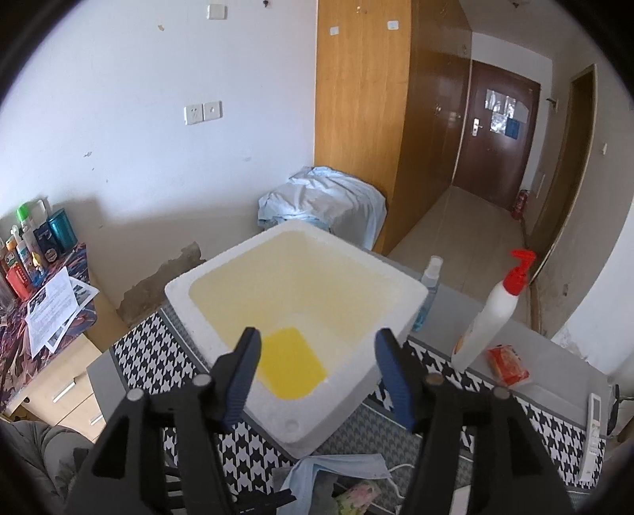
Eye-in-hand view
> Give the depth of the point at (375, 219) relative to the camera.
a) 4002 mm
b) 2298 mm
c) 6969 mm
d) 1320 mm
d
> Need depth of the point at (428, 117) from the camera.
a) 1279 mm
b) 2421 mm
a
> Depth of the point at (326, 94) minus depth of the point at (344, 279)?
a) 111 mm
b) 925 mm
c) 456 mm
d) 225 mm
b
